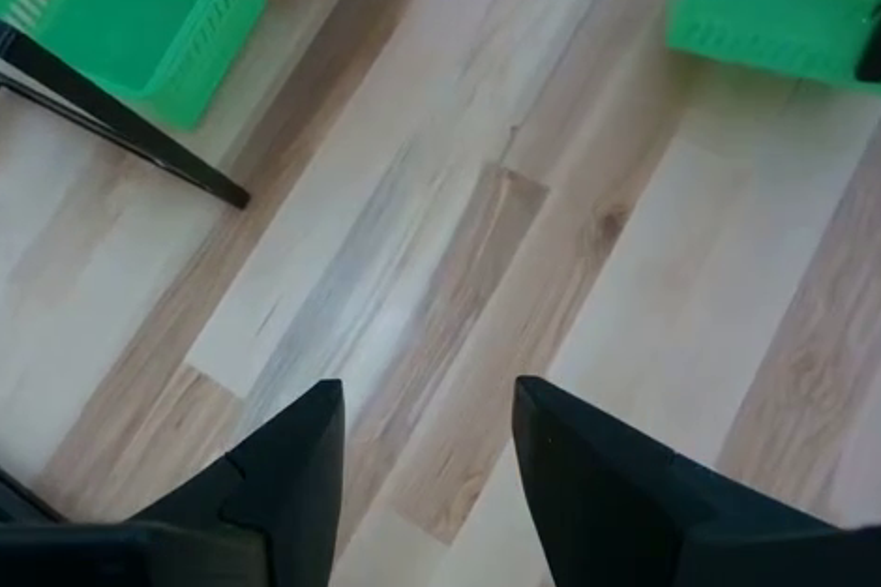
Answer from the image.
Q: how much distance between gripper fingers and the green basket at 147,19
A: 343 mm
